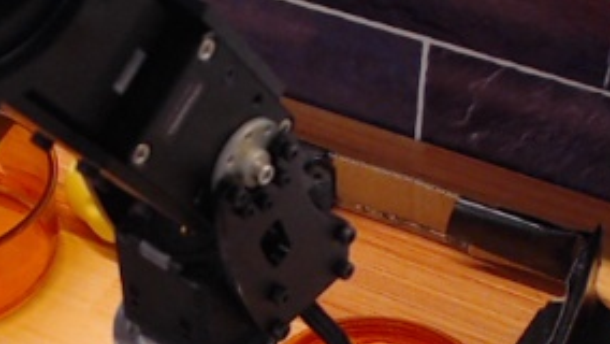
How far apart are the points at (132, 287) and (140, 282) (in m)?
0.004
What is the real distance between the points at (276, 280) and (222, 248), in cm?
1.4
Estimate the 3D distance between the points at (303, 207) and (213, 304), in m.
0.029
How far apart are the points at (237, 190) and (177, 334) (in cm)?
5.8
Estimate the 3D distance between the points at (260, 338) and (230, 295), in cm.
2.7
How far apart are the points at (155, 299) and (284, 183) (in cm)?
4.8
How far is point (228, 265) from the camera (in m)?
0.282
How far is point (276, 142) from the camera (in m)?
0.261
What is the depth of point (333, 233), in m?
0.298
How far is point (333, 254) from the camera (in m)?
0.304
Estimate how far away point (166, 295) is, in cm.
29.2
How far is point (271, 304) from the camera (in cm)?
28.8
